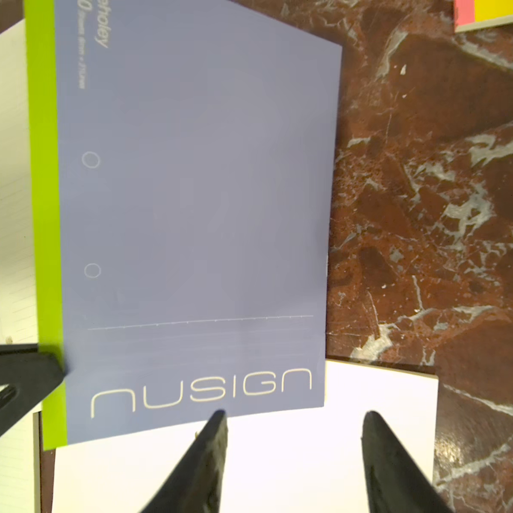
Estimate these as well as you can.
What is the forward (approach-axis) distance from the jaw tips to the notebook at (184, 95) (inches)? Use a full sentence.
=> The along-axis distance from the fingertips to the notebook at (184, 95) works out to 3.8 in.
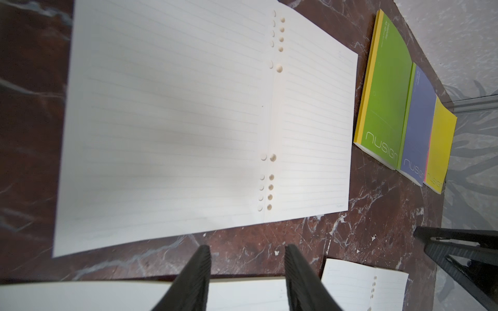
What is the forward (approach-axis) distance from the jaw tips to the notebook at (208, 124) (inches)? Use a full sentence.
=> The along-axis distance from the fingertips to the notebook at (208, 124) works out to 3.0 in.
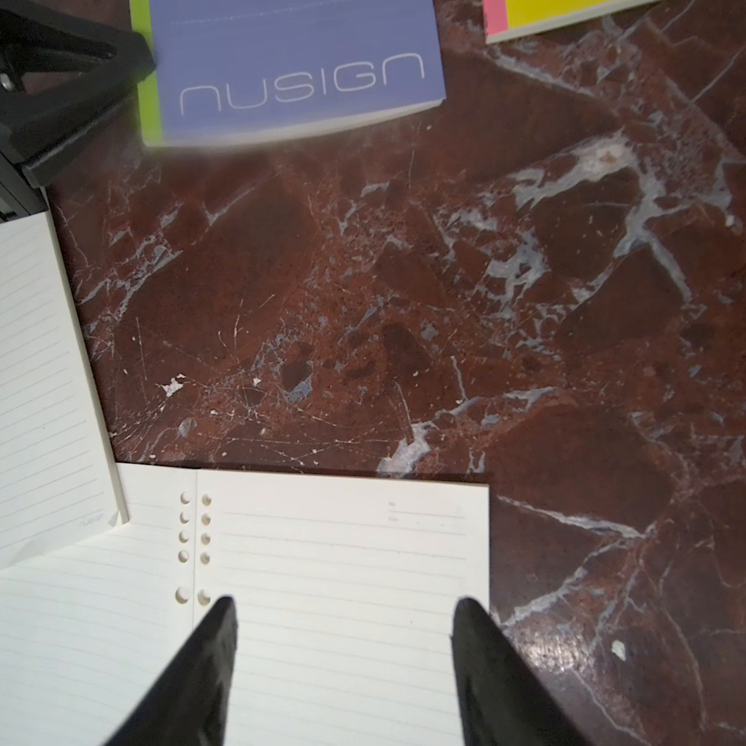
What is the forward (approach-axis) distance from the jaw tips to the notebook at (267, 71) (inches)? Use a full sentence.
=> The along-axis distance from the fingertips to the notebook at (267, 71) works out to 7.5 in.
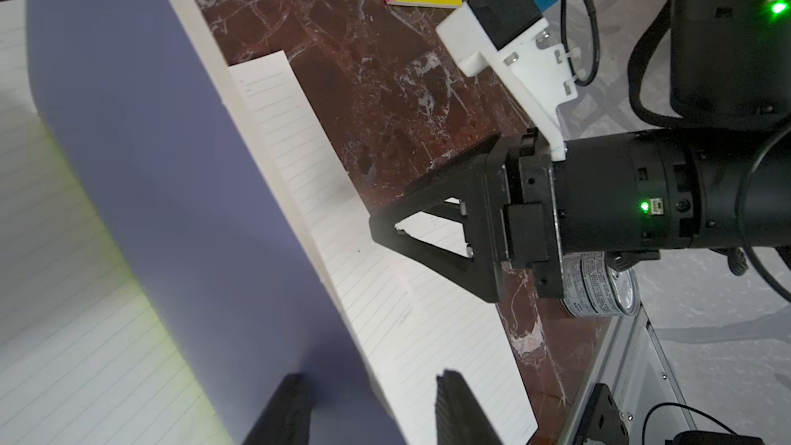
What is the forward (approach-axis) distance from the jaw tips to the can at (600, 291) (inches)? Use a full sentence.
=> The along-axis distance from the fingertips to the can at (600, 291) works out to 10.2 in.
